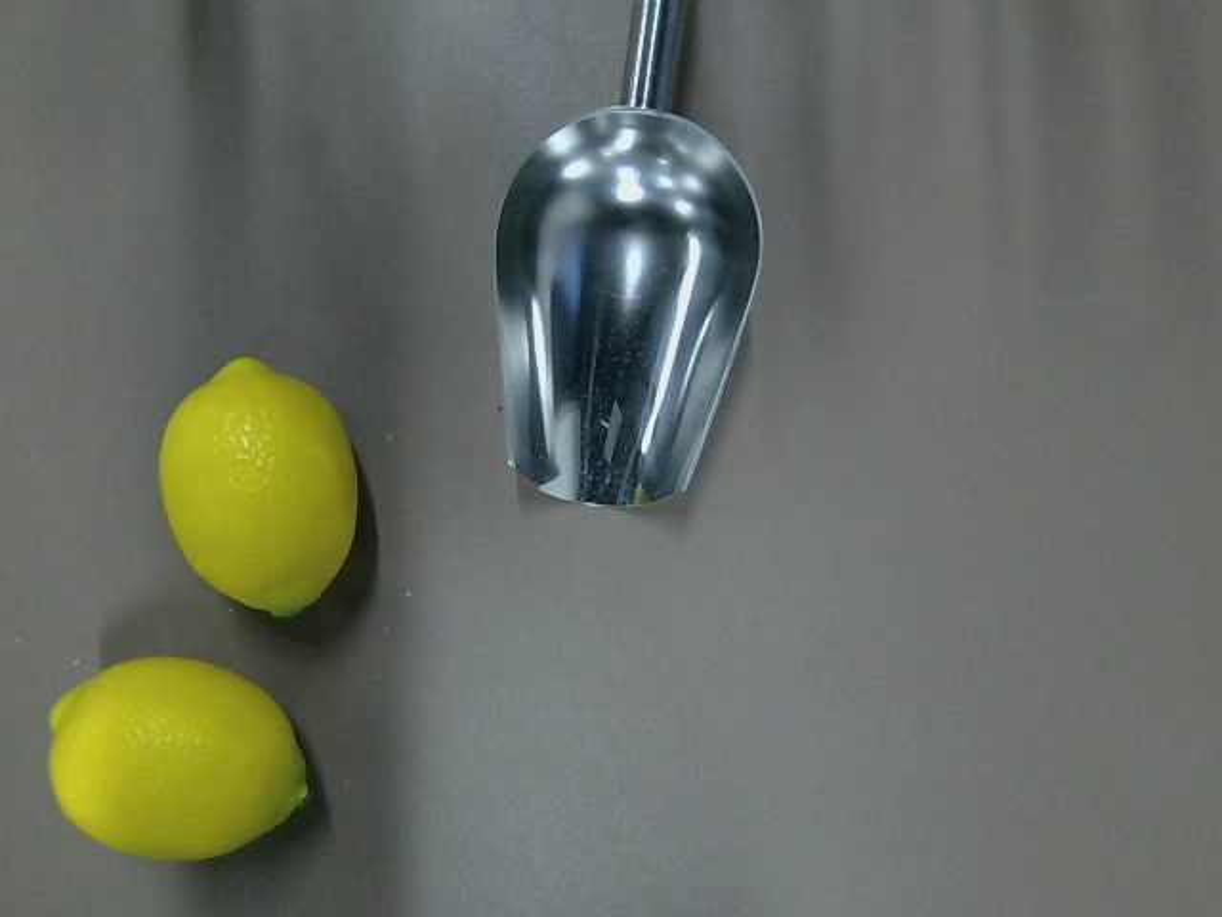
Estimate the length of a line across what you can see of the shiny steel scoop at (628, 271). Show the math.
Real size ~ 17.0 cm
Endpoints: (628, 54), (628, 507)
Apparent size = 507 - 54 = 453 px
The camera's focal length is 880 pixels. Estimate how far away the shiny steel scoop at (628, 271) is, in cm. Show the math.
Depth = focal length * real size / apparent size = 880 * 17.0 / 453 = 33.0 cm
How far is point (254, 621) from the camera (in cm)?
36.0
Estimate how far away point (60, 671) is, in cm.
35.7
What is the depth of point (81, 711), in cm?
30.8
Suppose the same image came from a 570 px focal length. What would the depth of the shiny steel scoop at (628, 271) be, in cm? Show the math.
Depth = focal length * real size / apparent size = 570 * 17.0 / 453 = 21.4 cm
